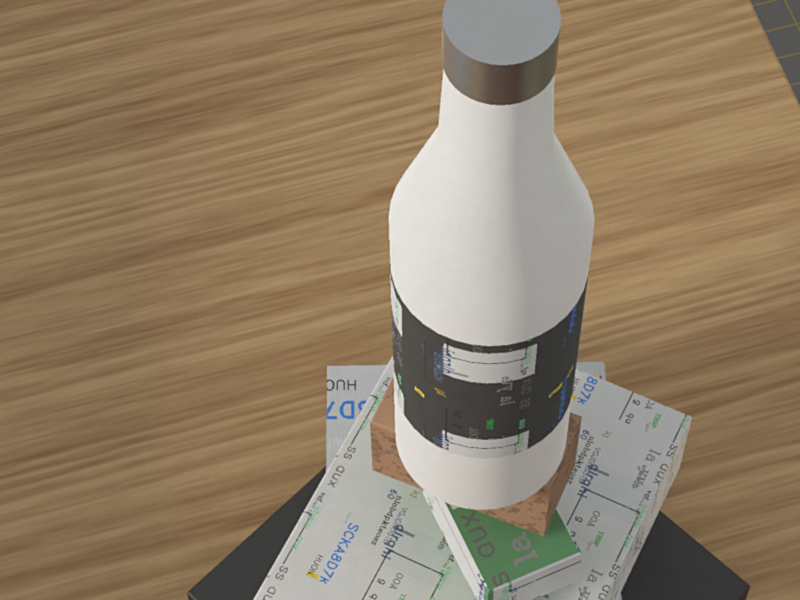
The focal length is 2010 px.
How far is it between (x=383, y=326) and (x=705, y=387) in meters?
0.150

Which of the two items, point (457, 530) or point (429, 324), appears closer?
point (429, 324)

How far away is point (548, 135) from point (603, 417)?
26.2cm

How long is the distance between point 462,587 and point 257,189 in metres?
0.292

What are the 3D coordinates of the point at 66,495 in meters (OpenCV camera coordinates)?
(-0.148, 0.087, 0.893)

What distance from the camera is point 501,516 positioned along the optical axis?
0.730 metres

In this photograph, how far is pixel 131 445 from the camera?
35.64 inches

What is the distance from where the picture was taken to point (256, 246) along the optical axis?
3.144ft

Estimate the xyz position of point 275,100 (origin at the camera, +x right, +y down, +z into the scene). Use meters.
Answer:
(-0.062, -0.099, 1.002)

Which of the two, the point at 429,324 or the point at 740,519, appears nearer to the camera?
the point at 429,324

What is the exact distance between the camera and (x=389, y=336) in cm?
93.2

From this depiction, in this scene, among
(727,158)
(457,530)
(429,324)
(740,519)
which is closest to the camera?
(429,324)

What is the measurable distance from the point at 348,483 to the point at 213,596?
96 millimetres

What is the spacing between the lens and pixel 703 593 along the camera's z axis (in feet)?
2.713

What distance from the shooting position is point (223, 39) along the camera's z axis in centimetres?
102.2

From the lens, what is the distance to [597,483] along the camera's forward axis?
770 millimetres

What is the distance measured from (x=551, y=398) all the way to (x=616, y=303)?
0.307m

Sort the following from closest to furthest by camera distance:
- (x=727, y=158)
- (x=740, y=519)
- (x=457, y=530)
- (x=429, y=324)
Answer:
(x=429, y=324), (x=457, y=530), (x=740, y=519), (x=727, y=158)

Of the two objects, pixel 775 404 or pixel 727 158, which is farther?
pixel 727 158

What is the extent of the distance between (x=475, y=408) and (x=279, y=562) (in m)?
0.158

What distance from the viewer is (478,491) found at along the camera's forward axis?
68.0cm

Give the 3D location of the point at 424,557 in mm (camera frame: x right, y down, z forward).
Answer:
(9, 97, 755)

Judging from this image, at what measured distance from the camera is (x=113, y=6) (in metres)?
1.033
